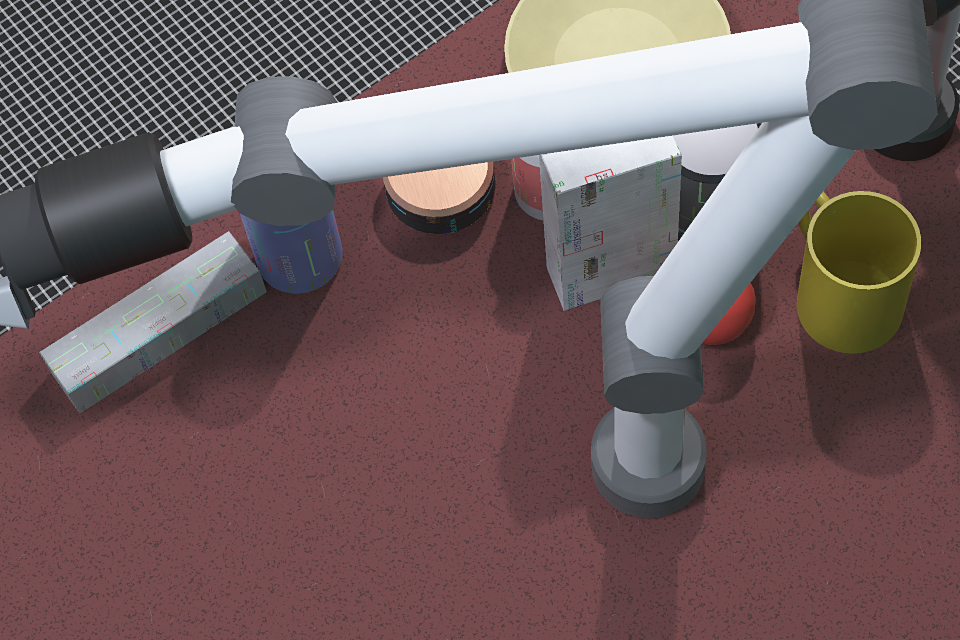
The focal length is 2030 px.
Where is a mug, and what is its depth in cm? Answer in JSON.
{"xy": [859, 256], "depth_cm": 151.2}
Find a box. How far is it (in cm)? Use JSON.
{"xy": [154, 322], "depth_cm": 149.7}
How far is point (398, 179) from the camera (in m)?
1.54
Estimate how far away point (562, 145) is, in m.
1.09
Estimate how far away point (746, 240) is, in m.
1.12
